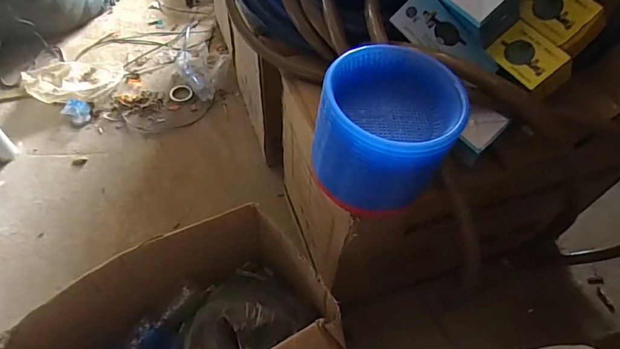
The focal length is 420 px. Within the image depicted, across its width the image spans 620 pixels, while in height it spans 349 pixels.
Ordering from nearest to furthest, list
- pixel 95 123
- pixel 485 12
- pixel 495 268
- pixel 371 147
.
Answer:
pixel 371 147 < pixel 485 12 < pixel 495 268 < pixel 95 123

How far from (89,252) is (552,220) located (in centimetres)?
109.5

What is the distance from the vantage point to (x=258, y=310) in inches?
29.30

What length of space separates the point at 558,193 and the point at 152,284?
31.52 inches

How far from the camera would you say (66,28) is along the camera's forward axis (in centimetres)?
154.0

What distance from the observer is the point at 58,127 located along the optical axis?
130.8 centimetres

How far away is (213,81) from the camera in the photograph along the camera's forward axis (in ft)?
4.695

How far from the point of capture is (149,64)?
59.62 inches

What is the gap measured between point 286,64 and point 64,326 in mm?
594

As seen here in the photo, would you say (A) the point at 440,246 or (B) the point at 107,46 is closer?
(A) the point at 440,246

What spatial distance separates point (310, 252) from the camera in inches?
41.28

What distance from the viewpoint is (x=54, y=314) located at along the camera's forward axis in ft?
2.186

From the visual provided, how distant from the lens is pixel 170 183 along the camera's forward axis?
1.220m

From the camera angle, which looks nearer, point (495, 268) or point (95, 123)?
point (495, 268)

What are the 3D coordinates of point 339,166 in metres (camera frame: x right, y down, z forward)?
(0.039, -0.010, 0.543)

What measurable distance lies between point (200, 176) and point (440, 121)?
864 mm

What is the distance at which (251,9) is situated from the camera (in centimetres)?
85.2

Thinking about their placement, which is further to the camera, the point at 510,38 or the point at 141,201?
the point at 141,201

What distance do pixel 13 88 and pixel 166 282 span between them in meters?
1.035

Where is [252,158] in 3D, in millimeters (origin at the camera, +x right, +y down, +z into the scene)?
(-173, -49, 1268)

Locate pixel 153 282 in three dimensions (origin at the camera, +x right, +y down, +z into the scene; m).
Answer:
(-0.312, 0.217, 0.837)

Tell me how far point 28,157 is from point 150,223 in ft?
1.486

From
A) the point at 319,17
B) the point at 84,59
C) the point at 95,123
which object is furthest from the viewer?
the point at 84,59
